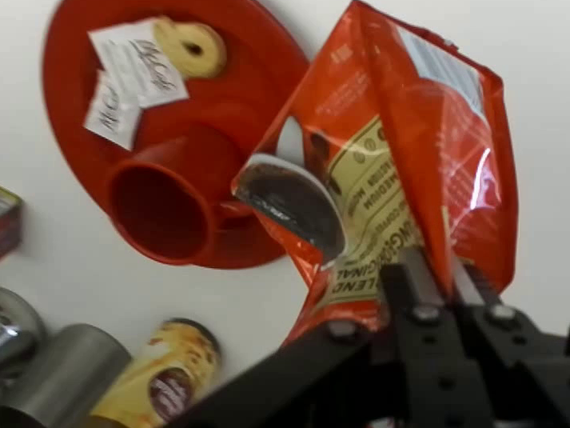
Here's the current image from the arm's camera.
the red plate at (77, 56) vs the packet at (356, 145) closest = packet
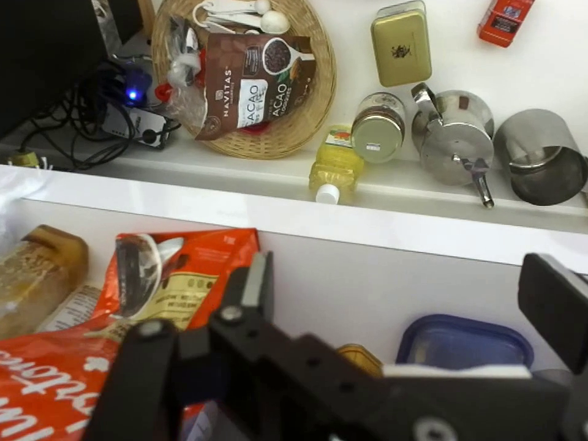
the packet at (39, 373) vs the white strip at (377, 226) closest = packet
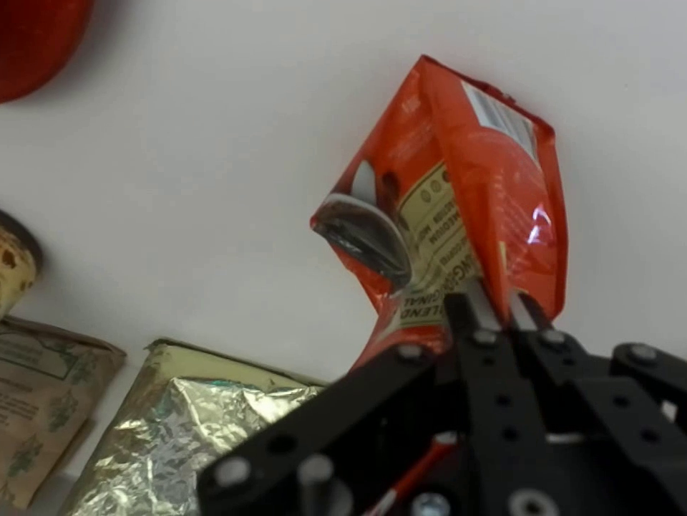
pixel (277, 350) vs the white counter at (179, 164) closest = white counter at (179, 164)
